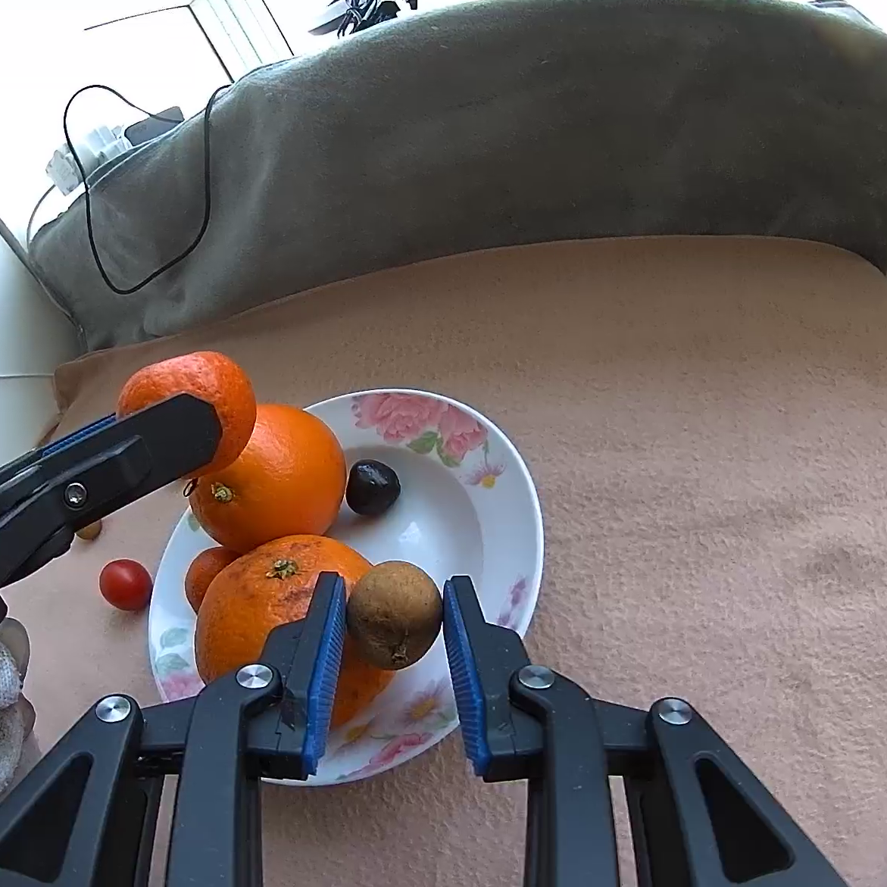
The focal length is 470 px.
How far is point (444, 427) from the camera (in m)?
0.203
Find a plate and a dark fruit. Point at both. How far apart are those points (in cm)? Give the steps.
Plate: at (467, 513), depth ≈ 18.4 cm
Dark fruit: at (375, 488), depth ≈ 20.8 cm
Gap across the image ≈ 3.8 cm
Depth gap = 20.8 - 18.4 = 2.4 cm
Straight-line distance = √(gap across the image² + depth gap²) = √(3.8² + 2.4²) = 4.5 cm
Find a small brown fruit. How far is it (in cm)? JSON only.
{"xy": [395, 605], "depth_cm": 11.3}
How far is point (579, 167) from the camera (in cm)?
22.4
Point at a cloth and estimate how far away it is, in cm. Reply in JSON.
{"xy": [518, 120], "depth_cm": 20.8}
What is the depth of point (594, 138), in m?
0.204
